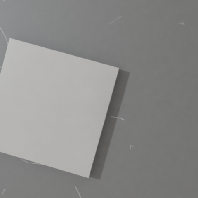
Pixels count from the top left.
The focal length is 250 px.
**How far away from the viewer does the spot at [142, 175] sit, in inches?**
~9.1 inches

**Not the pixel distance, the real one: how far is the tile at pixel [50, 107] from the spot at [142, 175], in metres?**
~0.105 metres

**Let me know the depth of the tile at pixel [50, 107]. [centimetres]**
~23.0 centimetres

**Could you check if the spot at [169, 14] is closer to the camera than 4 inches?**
no

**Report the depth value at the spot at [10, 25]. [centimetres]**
~24.0 centimetres

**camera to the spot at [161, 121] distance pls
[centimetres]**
~22.8 centimetres

